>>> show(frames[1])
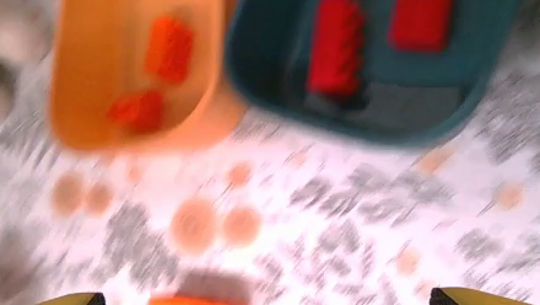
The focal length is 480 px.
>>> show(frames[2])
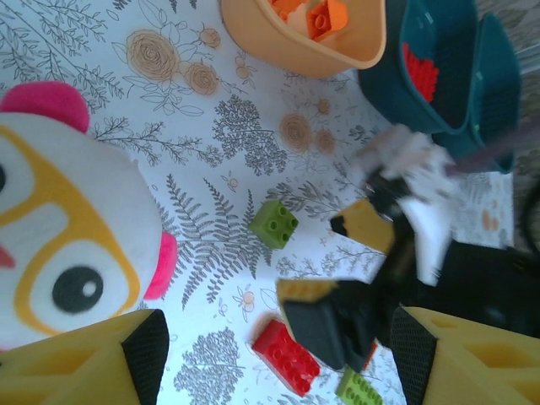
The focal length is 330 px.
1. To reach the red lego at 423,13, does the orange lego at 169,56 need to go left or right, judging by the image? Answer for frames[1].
right
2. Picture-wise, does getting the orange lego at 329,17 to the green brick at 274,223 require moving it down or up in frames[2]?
down
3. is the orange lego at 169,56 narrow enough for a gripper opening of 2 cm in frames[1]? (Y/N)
N
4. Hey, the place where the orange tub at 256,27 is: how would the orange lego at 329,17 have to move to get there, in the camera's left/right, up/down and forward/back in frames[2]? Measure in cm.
left by 7.0, down by 4.8, back by 6.9
